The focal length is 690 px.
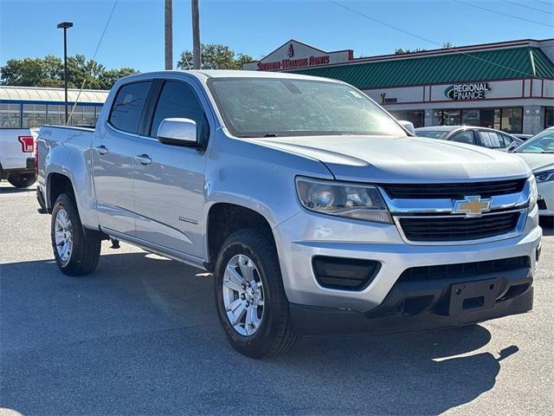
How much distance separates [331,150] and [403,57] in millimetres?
35119

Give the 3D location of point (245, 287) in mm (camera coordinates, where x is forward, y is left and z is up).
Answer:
(4664, 213, -534)

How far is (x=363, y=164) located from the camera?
415cm

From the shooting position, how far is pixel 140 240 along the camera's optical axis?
6.07 meters

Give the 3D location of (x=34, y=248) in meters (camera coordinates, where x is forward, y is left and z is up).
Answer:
(8.88, 3.12, -0.52)

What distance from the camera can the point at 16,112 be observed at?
48.1m

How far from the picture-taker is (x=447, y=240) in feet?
13.6

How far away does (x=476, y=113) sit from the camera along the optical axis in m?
35.5

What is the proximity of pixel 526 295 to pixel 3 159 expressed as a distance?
46.2 feet

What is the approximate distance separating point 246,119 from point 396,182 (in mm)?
1598

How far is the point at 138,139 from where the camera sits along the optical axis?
603cm

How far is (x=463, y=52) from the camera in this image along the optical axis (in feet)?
116

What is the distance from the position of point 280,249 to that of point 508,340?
2025 mm

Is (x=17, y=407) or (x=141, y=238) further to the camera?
(x=141, y=238)

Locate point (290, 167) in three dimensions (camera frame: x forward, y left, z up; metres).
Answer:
(4.27, -0.08, 0.25)

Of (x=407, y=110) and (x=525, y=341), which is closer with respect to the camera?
(x=525, y=341)

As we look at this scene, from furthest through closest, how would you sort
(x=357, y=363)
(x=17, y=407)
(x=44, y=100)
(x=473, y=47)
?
1. (x=44, y=100)
2. (x=473, y=47)
3. (x=357, y=363)
4. (x=17, y=407)

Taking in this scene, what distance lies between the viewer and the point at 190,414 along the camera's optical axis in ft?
12.4

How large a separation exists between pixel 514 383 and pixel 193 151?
9.01 ft

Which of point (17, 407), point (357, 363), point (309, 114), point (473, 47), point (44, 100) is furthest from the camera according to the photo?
point (44, 100)

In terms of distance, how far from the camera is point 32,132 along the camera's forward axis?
16797 millimetres

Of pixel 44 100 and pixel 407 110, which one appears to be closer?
pixel 407 110

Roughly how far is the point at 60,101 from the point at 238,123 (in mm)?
47810
